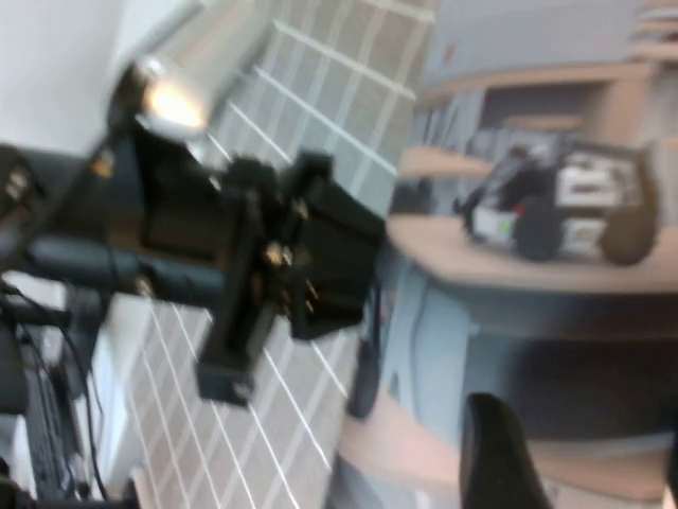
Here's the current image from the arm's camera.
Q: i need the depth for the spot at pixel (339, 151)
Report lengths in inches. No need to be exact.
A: 17 in
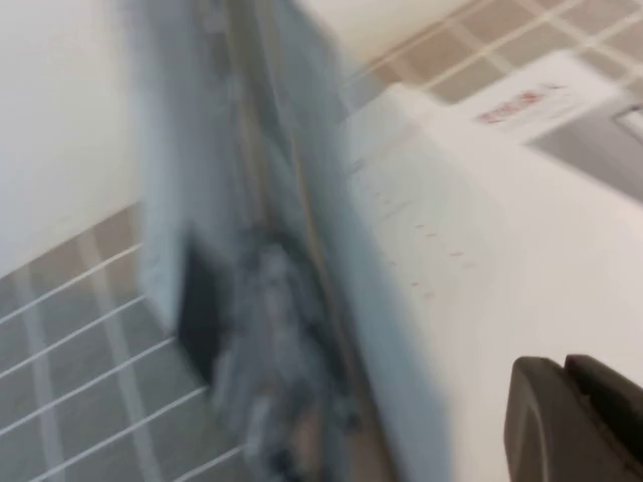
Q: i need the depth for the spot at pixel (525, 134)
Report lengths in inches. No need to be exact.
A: 16 in
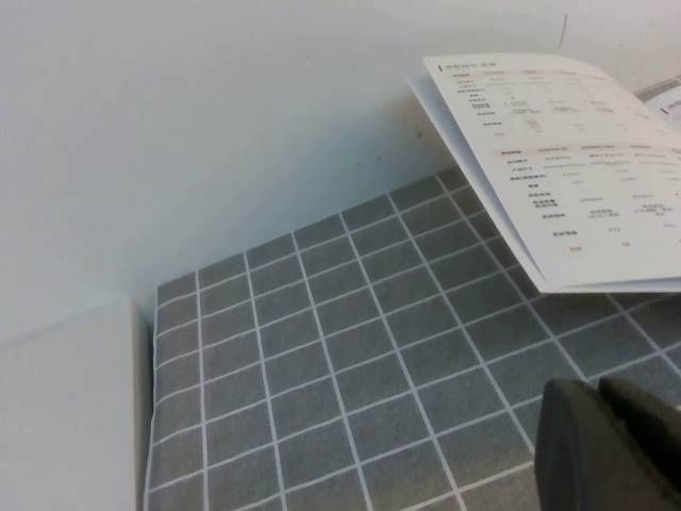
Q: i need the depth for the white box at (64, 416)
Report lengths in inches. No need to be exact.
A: 20 in
